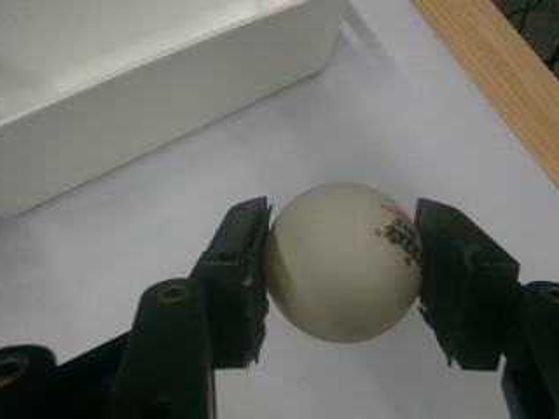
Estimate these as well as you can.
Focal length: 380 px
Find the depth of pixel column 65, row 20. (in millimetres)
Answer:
About 253 mm
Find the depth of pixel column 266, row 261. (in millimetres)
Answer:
About 90 mm
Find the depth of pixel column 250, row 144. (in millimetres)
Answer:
About 286 mm
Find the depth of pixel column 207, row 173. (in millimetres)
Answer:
About 278 mm
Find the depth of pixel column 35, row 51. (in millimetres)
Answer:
About 262 mm
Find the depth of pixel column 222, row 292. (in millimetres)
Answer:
About 75 mm
